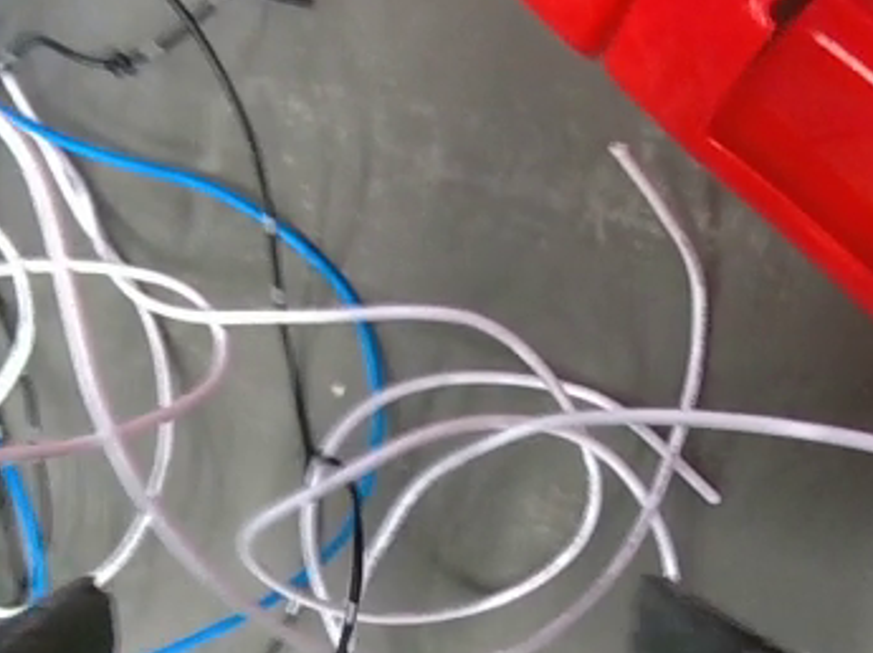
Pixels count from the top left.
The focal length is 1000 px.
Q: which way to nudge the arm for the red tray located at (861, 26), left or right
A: Right.
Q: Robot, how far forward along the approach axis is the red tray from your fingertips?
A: Approximately 0.013 meters.
